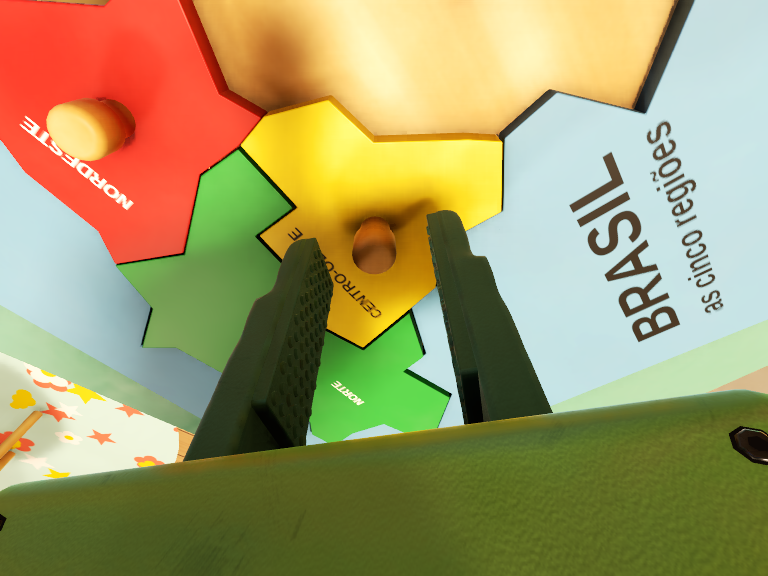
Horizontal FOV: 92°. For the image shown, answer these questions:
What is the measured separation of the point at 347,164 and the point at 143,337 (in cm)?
13.9

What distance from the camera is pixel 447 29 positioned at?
11.9 centimetres

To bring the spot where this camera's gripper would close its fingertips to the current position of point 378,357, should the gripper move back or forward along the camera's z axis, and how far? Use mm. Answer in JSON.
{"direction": "forward", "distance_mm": 48}

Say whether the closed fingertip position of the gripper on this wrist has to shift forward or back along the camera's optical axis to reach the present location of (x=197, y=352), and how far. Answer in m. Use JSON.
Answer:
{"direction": "forward", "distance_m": 0.046}

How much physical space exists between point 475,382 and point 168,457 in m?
2.085

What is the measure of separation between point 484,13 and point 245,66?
0.260 ft

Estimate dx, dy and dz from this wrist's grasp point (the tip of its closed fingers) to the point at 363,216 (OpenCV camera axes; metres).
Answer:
(-0.006, -0.008, 0.002)

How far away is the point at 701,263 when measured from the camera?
0.532 ft

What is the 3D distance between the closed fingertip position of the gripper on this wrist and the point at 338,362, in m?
0.080

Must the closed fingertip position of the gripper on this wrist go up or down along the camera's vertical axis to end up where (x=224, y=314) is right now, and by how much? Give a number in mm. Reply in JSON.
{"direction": "down", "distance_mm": 33}

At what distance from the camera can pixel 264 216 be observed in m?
0.146

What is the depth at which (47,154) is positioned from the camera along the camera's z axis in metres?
0.132

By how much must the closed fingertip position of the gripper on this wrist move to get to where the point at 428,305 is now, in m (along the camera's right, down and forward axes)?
(0.023, 0.028, 0.031)

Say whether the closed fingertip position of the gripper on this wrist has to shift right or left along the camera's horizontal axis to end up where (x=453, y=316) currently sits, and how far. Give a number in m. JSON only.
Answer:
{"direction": "right", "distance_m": 0.018}

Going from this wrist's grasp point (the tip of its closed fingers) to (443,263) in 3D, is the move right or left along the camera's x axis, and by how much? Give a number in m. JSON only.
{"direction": "right", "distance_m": 0.019}

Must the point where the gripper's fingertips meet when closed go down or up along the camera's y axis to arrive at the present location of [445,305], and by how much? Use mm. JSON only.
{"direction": "down", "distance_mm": 24}

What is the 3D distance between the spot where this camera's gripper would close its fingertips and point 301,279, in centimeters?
4.5

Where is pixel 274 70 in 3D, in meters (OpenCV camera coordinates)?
(-0.037, -0.073, 0.126)

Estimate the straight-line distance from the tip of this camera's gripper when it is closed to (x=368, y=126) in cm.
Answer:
4.0

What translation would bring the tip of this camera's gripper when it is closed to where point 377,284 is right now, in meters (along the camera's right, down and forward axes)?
(0.000, 0.019, 0.021)
